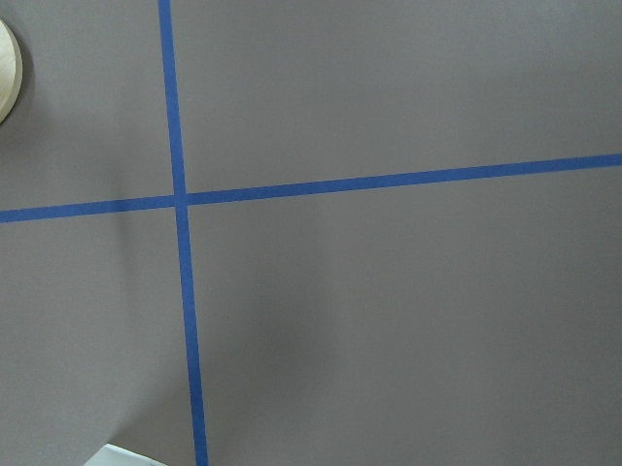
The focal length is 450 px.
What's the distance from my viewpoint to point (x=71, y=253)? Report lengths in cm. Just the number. 38
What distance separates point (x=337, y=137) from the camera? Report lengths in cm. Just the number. 38
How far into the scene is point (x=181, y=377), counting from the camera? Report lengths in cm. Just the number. 37
